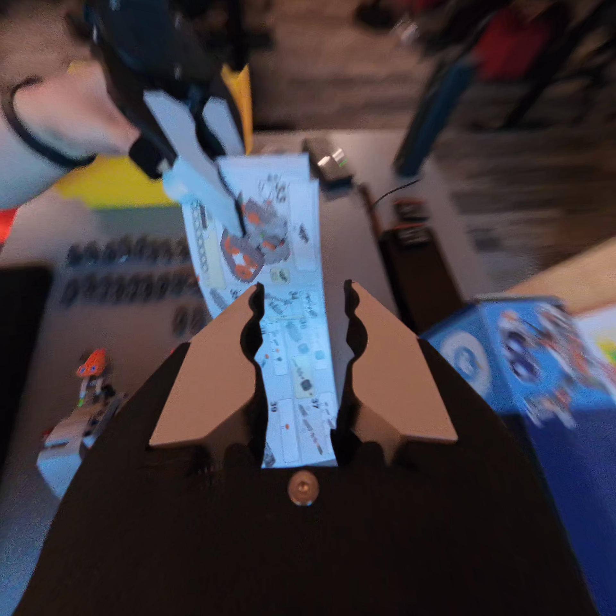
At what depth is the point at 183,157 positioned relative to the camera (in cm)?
17.5

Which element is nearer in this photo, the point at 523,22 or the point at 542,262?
the point at 542,262

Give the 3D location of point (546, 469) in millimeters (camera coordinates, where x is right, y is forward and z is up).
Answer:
(111, 121, -76)

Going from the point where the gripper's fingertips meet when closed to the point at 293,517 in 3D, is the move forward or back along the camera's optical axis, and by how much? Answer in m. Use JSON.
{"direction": "back", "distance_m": 0.107}

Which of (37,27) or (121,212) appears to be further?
(37,27)

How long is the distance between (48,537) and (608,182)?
2803mm

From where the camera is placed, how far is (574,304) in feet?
0.631

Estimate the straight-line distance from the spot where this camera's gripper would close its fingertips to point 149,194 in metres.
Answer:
0.398

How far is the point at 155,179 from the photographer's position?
217mm

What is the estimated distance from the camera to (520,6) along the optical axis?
2.021 metres

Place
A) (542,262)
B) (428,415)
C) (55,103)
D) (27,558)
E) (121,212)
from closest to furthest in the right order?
(428,415) < (55,103) < (27,558) < (121,212) < (542,262)

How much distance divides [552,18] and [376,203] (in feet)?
9.427

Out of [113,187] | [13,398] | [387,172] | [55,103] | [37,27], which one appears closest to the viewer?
[55,103]

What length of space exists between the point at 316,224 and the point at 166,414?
154 mm

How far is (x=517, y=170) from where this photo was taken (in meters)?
1.696

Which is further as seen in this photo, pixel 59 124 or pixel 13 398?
pixel 13 398

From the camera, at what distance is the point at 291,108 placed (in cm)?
175.6

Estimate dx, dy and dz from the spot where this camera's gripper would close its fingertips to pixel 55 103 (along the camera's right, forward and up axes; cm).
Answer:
(-18.6, 3.9, 13.9)

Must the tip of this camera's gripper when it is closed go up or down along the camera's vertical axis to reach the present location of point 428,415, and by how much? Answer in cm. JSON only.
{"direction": "down", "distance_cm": 4.1}

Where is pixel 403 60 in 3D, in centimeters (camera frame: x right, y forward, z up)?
(79.1, 213.5, 204.7)

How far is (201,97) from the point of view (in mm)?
193

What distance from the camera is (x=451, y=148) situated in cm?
173.4

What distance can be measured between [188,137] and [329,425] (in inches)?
12.72

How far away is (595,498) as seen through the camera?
0.118m

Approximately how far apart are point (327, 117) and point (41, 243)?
6.177 feet

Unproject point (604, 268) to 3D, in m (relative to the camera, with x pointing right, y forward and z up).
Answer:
(0.207, 0.180, 0.027)

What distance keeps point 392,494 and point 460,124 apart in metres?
2.485
